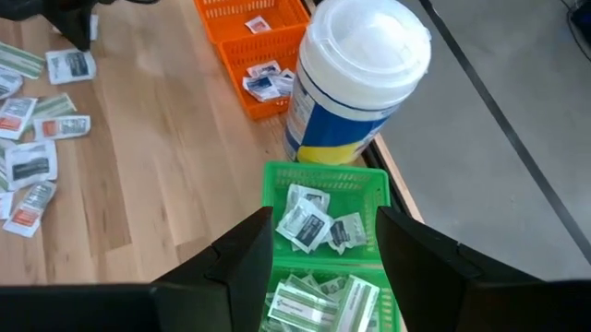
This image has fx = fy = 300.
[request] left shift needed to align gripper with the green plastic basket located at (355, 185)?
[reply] no
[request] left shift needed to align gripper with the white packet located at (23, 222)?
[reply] yes
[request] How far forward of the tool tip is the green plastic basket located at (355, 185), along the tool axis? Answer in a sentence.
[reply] Depth-wise, along the approach, the green plastic basket located at (355, 185) lies in front of the fingers by 267 millimeters.
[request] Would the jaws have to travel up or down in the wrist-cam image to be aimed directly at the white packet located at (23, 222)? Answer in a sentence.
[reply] For the jaws to point directly at the white packet located at (23, 222), the camera frame direction is down.
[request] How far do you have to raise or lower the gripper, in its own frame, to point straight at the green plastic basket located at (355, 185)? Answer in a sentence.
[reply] In the gripper's own frame, the vertical correction needed to align with the green plastic basket located at (355, 185) is 110 millimeters down.
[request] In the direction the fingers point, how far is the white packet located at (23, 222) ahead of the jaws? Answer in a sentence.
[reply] Measured along the approach axis, the fingertips are short of the white packet located at (23, 222) by 192 millimeters.
